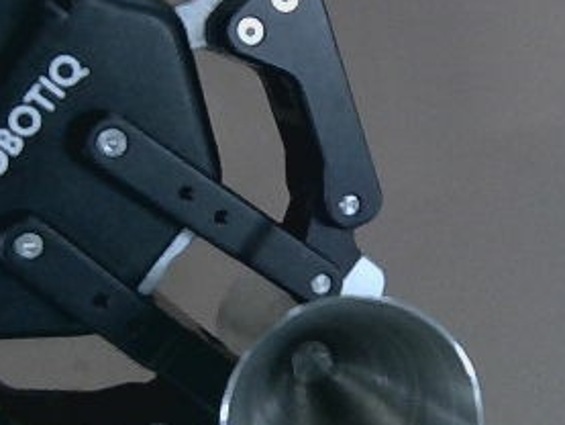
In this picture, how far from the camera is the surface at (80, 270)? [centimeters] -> The surface at (80, 270) sits about 19.4 cm away.
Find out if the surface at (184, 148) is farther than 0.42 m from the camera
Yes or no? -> No
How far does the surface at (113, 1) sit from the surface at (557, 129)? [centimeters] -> 26.8 cm or so.
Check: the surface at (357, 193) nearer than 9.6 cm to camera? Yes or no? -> No
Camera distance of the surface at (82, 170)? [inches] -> Estimated at 7.6 in.
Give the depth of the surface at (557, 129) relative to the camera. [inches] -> Depth: 16.1 in.
